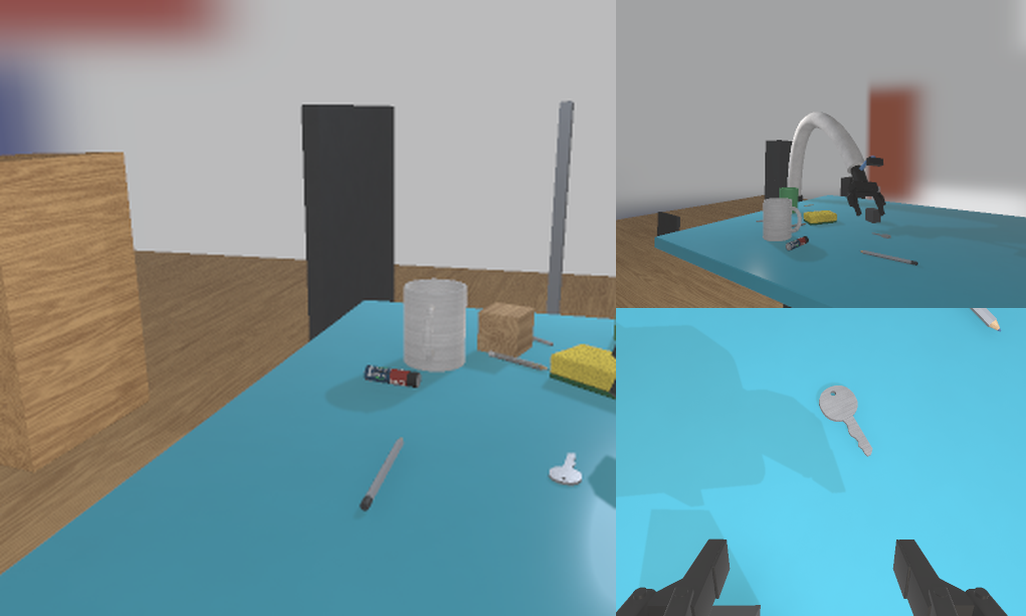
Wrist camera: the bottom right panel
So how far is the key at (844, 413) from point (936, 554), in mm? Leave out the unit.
109
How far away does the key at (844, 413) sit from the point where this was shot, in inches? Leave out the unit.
8
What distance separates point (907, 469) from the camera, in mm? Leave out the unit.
209
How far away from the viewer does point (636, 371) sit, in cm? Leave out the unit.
21
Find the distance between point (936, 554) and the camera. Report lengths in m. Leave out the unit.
0.19
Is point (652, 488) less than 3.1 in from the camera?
no
